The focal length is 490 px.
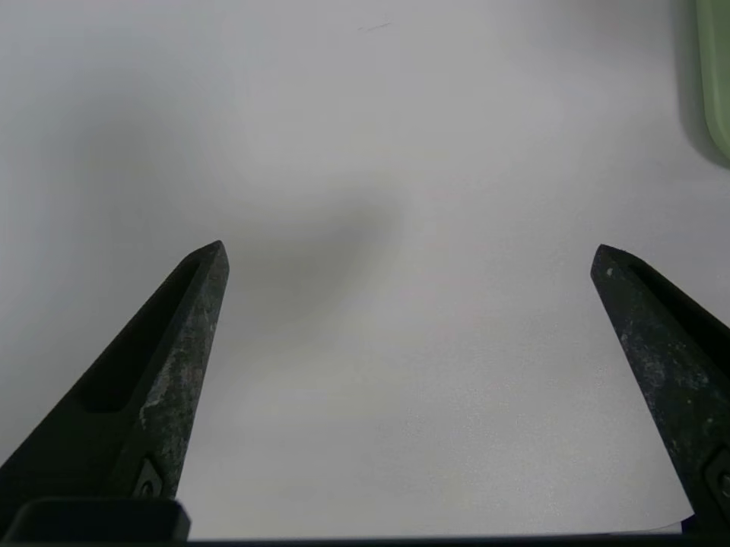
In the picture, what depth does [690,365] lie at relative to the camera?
0.272ft

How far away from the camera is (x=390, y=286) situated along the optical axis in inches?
9.57

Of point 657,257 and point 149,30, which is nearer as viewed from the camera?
point 657,257

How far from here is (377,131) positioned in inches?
9.60

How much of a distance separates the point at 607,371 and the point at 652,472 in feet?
0.177

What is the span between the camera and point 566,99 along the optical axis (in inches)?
9.28

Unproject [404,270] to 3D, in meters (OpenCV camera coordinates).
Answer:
(0.019, -0.002, 0.243)

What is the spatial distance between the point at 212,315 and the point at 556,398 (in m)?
0.186

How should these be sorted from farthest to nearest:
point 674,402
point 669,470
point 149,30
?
point 149,30
point 669,470
point 674,402

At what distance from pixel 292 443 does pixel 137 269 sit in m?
0.120

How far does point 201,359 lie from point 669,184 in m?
0.230

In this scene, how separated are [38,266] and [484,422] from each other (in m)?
0.243

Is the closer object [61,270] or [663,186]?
[663,186]

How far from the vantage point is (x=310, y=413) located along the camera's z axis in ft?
0.809

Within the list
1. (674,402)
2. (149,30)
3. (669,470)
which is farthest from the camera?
(149,30)

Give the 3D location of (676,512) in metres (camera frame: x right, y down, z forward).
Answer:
(0.151, 0.116, 0.231)

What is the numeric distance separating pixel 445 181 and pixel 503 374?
0.324ft

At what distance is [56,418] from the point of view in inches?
2.87

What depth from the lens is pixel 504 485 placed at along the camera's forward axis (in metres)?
0.238

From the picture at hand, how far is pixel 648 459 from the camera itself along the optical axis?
23.2 cm

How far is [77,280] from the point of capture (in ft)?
0.843

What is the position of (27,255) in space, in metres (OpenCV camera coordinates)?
(-0.177, -0.009, 0.259)

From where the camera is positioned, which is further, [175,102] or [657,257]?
[175,102]
